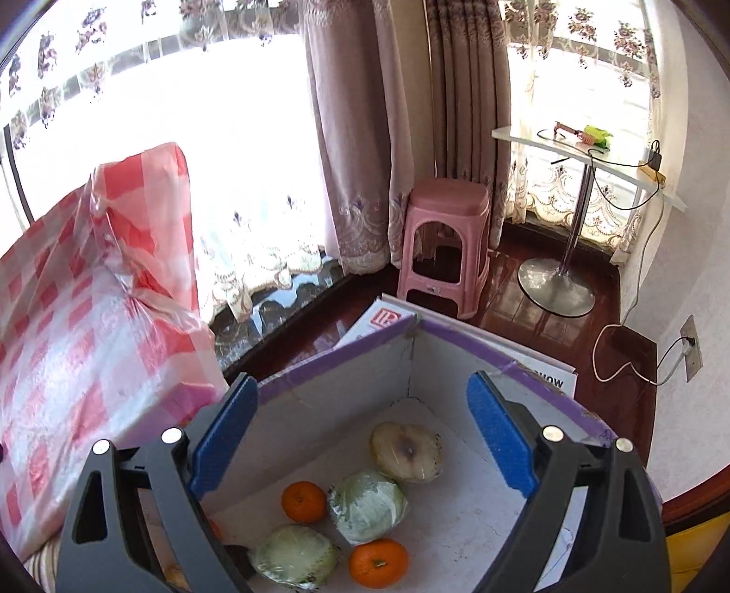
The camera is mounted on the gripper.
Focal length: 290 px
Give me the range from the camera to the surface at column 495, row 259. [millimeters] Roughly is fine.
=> 1407
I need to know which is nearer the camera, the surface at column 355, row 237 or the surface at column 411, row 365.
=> surface at column 411, row 365
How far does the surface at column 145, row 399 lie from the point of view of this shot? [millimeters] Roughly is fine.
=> 160
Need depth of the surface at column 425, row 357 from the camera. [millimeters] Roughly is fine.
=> 219
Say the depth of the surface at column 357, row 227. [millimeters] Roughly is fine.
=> 1036
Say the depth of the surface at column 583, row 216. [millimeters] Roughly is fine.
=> 887
